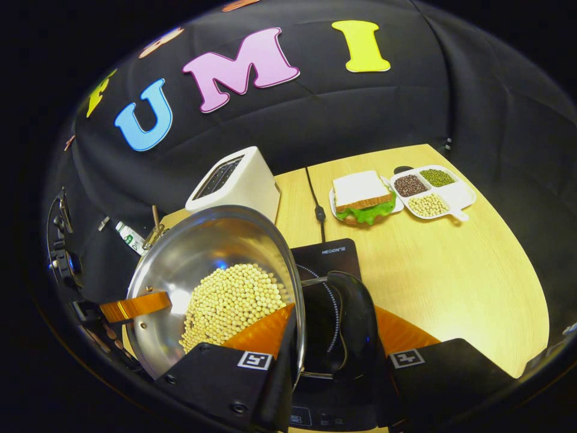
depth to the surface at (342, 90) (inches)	20.4
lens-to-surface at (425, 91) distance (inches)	17.5
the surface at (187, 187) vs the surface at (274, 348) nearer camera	surface at (274, 348)
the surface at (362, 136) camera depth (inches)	25.2
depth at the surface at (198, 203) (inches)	13.0
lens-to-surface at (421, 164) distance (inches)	15.5
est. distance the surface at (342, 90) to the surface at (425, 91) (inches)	13.5
